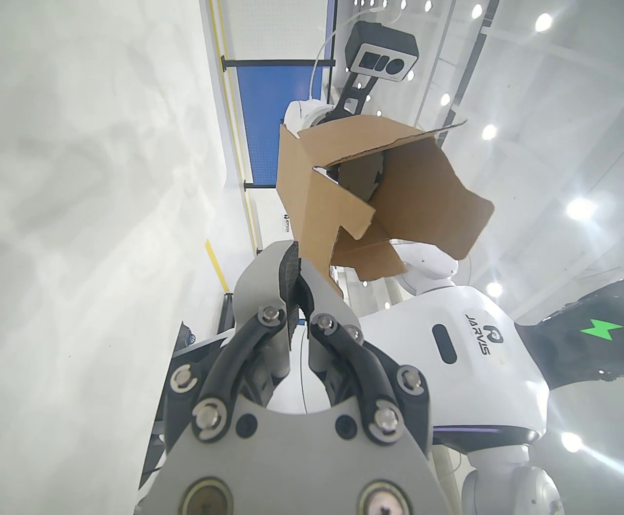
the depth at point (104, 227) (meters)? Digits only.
0.21

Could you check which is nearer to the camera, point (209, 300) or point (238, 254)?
point (209, 300)

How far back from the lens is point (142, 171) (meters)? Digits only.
0.26

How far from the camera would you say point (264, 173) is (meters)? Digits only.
3.27

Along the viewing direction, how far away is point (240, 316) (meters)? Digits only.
0.10

